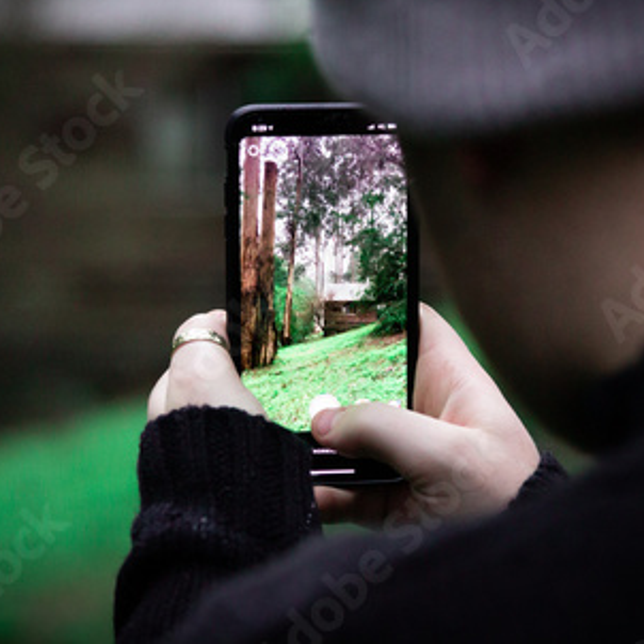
the smartphone camera range - 468mm
pixel (15,472) camera range - 567mm
true distance the smartphone located at (323,267) to pixel (139,197) - 138mm
depth reading for pixel (195,214) - 568mm
